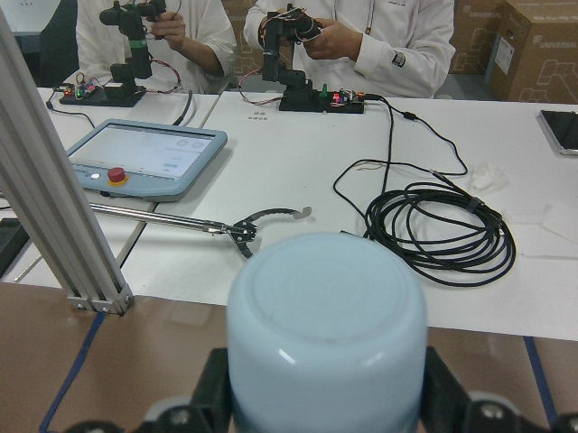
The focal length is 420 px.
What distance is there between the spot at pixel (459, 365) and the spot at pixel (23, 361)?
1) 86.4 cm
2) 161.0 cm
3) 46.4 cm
3)
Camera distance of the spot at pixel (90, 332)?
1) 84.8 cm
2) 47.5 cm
2)
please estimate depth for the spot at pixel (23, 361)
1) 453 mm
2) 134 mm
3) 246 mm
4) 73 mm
1)
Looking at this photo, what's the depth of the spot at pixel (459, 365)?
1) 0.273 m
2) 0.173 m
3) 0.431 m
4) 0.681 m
3)
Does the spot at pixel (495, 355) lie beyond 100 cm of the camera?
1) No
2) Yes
1)
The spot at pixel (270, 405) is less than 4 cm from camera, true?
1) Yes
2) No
2)
